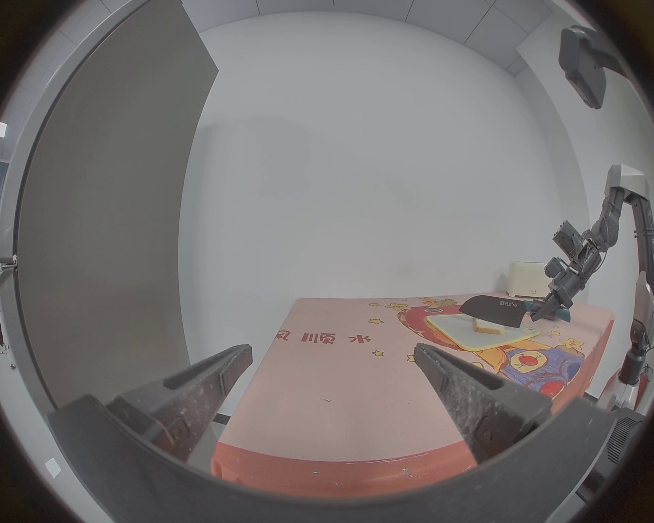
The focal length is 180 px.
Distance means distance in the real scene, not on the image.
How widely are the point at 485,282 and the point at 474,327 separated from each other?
57.6 centimetres

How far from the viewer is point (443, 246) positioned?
0.685 m

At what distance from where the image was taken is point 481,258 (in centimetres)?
69.4

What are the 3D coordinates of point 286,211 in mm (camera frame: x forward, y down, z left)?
(658, -188, 155)

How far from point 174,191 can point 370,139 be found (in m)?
0.757

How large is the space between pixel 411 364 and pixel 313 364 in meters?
0.154

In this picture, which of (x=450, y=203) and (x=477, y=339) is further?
(x=450, y=203)

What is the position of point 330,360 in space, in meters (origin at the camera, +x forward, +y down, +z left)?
(0.264, 0.160, -0.006)

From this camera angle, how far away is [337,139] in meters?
0.657

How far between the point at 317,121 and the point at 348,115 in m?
0.145

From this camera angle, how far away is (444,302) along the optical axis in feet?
1.923

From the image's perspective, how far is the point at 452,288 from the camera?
68.9 centimetres

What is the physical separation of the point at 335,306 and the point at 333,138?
668mm

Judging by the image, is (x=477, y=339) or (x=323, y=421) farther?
(x=477, y=339)

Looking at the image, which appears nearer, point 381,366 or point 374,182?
point 381,366

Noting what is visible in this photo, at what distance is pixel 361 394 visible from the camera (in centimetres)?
18.4

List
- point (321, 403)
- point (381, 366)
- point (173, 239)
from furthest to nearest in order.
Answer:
1. point (173, 239)
2. point (381, 366)
3. point (321, 403)

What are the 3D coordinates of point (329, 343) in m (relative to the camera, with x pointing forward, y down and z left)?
(0.323, 0.158, -0.005)

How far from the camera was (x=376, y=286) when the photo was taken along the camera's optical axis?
676 mm

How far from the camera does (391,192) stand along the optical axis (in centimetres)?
67.2

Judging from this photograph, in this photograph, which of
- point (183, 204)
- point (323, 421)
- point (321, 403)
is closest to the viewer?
point (323, 421)

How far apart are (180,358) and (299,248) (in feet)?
1.842

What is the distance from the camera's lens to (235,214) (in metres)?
0.649
